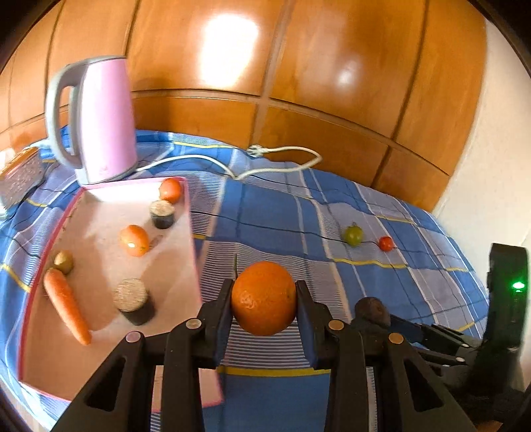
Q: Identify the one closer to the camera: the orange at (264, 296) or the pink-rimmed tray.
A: The orange.
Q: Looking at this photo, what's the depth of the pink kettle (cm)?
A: 24.8 cm.
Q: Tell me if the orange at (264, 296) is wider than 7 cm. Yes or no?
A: No.
